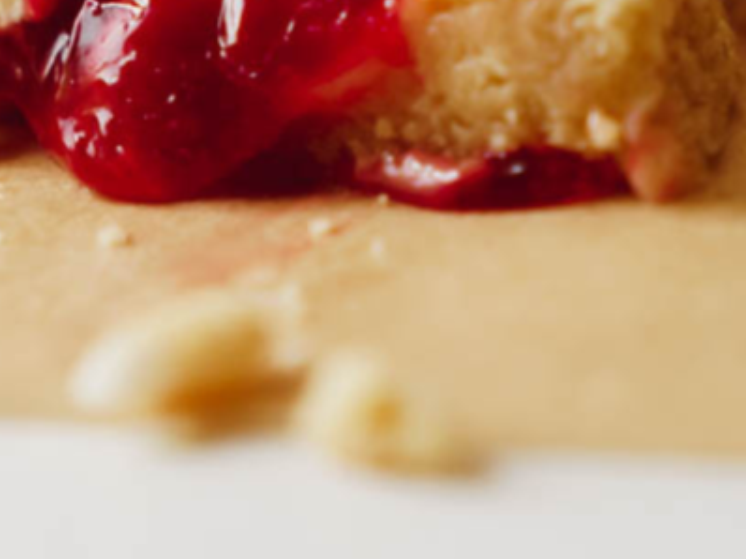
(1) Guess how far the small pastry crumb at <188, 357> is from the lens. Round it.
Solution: 19 cm
